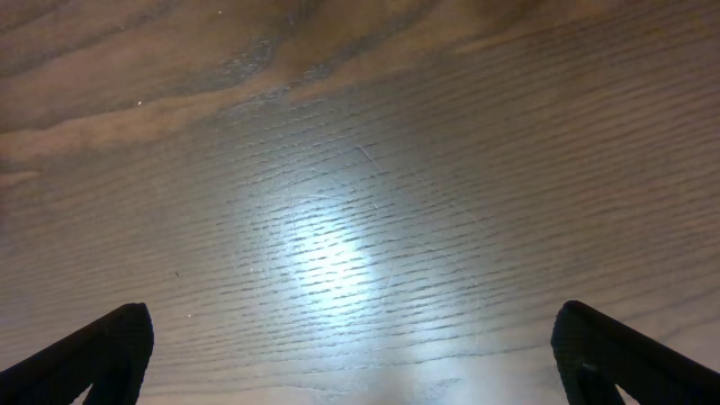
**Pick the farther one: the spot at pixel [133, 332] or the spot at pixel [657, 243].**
The spot at pixel [657, 243].

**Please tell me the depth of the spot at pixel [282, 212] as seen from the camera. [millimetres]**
Around 185 millimeters.

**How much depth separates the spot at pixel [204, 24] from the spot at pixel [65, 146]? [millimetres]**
Around 28 millimeters.

